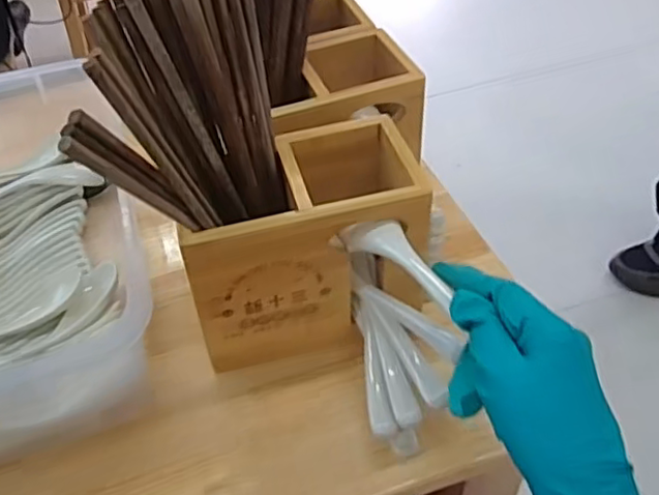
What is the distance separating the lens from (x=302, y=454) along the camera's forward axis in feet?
1.559

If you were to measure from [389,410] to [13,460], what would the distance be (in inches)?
10.33

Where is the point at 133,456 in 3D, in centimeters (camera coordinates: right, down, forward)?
(-14.1, 14.5, 47.7)

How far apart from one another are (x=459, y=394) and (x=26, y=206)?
44.1 centimetres

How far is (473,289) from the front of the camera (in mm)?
397

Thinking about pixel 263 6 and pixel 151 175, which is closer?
pixel 151 175

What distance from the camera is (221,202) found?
45.4 centimetres

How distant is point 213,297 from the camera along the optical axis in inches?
17.69

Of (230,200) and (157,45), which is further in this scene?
(230,200)

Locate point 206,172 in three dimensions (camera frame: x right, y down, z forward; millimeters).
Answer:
(-85, -52, 437)

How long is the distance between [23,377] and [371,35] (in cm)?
39.1

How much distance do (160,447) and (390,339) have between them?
181mm

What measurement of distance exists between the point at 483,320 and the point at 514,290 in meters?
0.026

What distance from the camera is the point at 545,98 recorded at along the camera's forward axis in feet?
6.988

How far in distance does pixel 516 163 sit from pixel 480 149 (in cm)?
12.6

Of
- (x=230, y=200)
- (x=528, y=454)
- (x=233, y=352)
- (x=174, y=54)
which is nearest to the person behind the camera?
(x=528, y=454)

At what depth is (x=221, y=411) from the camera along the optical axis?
1.624 ft

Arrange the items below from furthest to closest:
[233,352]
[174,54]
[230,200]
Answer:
[233,352] → [230,200] → [174,54]

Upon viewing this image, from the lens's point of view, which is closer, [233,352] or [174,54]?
[174,54]

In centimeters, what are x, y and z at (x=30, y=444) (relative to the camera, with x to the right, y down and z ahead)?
(-21.2, 13.7, 46.5)

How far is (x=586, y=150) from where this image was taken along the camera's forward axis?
6.713ft

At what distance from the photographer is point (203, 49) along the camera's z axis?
0.392 metres

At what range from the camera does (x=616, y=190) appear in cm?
203.5
